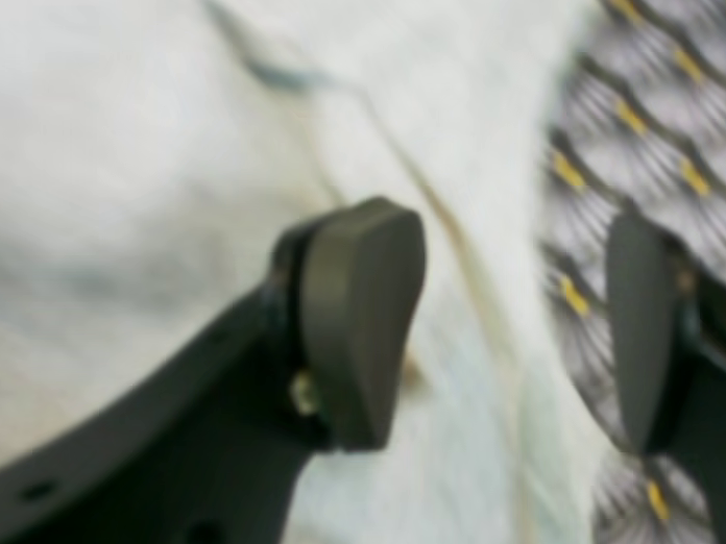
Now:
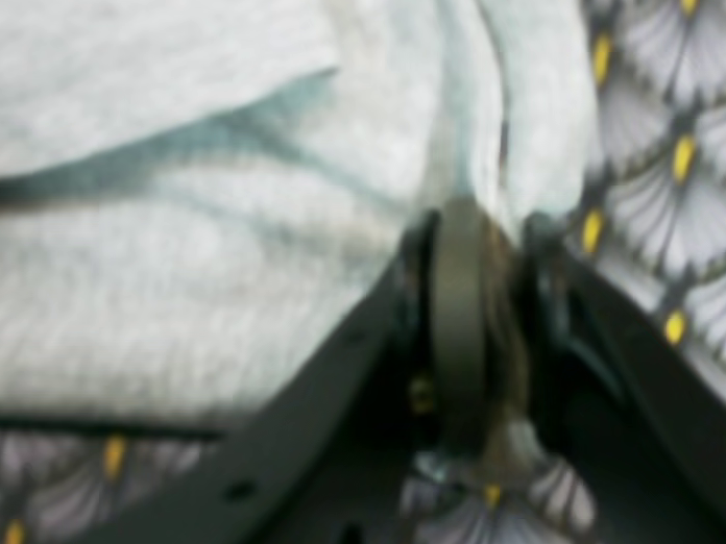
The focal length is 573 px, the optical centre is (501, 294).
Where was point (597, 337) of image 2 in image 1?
on the gripper
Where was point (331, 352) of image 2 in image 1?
on the gripper
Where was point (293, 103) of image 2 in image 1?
out of view
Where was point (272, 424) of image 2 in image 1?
on the gripper
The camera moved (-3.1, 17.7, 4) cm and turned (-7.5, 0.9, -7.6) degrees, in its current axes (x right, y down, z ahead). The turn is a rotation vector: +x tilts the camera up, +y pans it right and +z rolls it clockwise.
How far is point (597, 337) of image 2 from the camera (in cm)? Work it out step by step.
Match in image 1: it moves with the camera, so can't triangulate
Depth by eye ≈ 8.2 cm
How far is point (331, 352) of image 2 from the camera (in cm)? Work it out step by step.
Match in image 1: it moves with the camera, so can't triangulate
Depth by eye ≈ 8.1 cm
